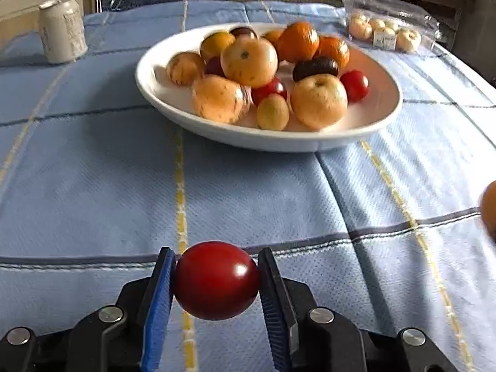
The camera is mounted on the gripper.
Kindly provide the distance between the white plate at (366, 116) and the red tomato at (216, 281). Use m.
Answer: 0.225 metres
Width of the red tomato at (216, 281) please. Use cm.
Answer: 3.1 centimetres
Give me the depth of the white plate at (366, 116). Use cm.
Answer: 25.9 centimetres
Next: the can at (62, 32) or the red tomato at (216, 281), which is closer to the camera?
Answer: The red tomato
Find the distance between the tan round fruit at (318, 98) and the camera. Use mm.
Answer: 223 millimetres
